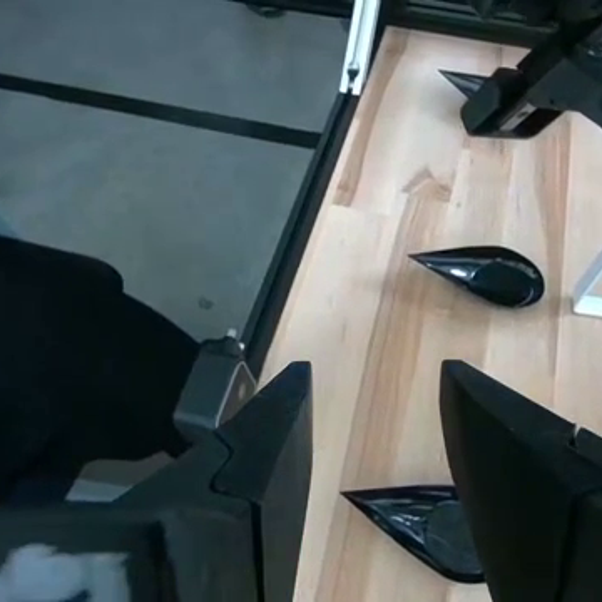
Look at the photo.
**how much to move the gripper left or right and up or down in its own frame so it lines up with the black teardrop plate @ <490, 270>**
3.7 in right / 2.3 in down

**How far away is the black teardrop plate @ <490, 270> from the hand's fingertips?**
roughly 11.2 in

